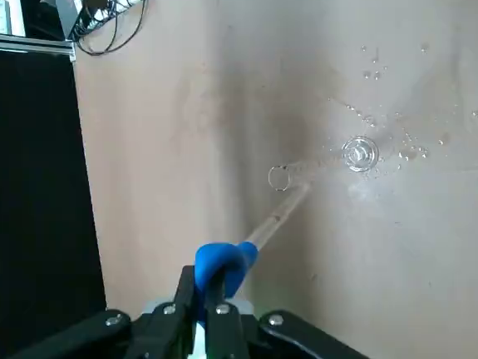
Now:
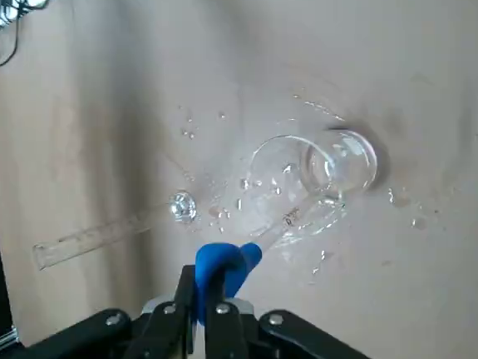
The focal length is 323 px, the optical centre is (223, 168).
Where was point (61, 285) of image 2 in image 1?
[176, 259]
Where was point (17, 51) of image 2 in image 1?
[138, 30]
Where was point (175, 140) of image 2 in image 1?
[353, 85]
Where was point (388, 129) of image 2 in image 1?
out of view
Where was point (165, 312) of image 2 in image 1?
on the gripper
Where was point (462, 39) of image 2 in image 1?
out of view
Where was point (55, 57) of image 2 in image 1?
[188, 28]
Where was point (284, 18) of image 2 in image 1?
out of view
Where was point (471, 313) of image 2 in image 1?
out of view
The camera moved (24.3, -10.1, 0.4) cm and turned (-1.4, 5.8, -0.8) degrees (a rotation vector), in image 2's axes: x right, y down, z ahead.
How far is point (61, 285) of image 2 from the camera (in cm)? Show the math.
In image 1: (176, 259)
Lens distortion: small
With the camera's turn undone = (176, 259) rotated by (1.4, -5.8, 0.8) degrees = (141, 251)
Parallax in x = 141 - 61 = 80 px
Pixels from centre = 141 - 223 = -82 px
Depth = (focal length · move right - pixels from centre · move ahead) / parallax = (323 · 24.3 - (-82) · 0.4) / 80 = (7848.9 - (-32.8)) / 80 = 7881.7 / 80 = 98.5 cm
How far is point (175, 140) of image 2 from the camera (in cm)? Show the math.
In image 1: (353, 85)
Lens distortion: small
With the camera's turn undone = (353, 85) rotated by (1.4, -5.8, 0.8) degrees = (318, 81)
Parallax in x = 318 - 175 = 143 px
Pixels from centre = 318 - 223 = 95 px
Depth = (focal length · move right - pixels from centre · move ahead) / parallax = (323 · 24.3 - 95 · 0.4) / 143 = (7848.9 - 38) / 143 = 7810.9 / 143 = 54.6 cm
